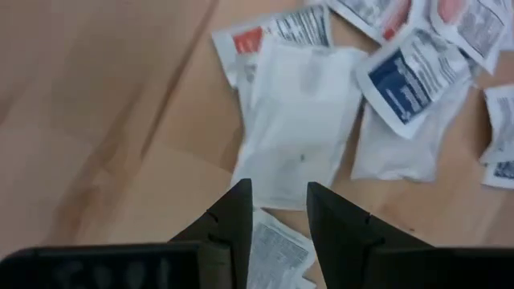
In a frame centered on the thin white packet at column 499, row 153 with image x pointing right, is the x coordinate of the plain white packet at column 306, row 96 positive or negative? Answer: negative
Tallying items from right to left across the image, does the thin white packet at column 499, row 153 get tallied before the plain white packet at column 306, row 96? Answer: yes
